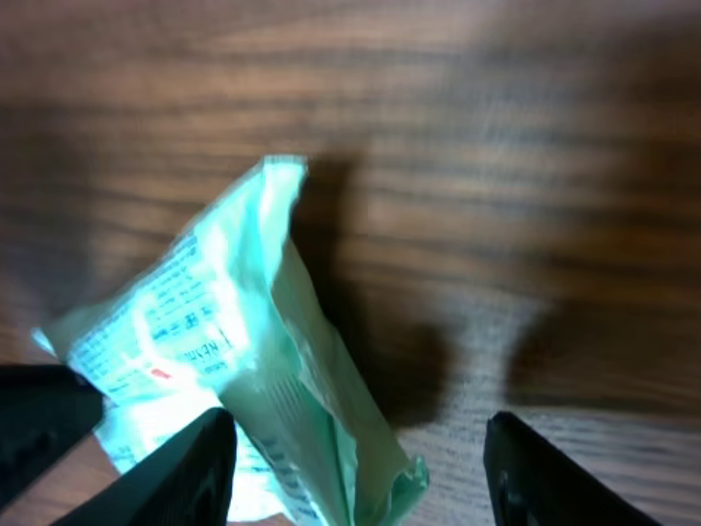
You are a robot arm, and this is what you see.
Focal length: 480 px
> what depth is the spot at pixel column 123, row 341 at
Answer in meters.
0.121
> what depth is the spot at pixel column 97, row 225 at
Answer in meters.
0.135
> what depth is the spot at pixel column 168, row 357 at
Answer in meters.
0.113
